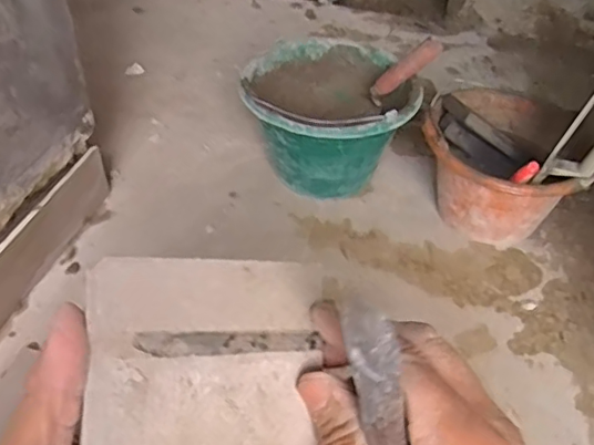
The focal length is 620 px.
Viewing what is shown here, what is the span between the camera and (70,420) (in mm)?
211

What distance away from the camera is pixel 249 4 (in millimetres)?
1509

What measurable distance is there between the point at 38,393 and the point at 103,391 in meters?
0.023

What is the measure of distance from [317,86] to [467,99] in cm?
25.4

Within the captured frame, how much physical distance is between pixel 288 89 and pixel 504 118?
0.363m

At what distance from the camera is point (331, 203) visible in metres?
1.008

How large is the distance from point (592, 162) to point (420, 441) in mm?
699

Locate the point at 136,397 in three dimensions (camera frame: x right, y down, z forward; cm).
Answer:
(-5.8, 6.4, 22.4)

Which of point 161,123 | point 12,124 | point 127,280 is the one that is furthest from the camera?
point 161,123

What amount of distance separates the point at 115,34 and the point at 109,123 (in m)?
0.327

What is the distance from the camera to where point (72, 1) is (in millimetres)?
1427

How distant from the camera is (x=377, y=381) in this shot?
20.3cm

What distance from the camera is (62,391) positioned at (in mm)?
208

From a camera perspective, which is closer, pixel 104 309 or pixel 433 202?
pixel 104 309

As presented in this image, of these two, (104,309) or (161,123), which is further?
(161,123)

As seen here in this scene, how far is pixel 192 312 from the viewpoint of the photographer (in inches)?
9.34

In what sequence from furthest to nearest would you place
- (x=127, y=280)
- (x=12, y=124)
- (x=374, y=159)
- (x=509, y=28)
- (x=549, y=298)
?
(x=509, y=28) → (x=374, y=159) → (x=549, y=298) → (x=12, y=124) → (x=127, y=280)

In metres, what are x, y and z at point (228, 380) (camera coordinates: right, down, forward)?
(-0.027, 0.061, 0.240)

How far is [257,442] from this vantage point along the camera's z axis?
243 mm

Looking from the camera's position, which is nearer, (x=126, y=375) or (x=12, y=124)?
(x=126, y=375)

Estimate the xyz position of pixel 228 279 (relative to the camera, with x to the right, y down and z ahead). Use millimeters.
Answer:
(-27, 23, 245)

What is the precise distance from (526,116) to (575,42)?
55.0 cm

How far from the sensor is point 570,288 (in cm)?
88.8
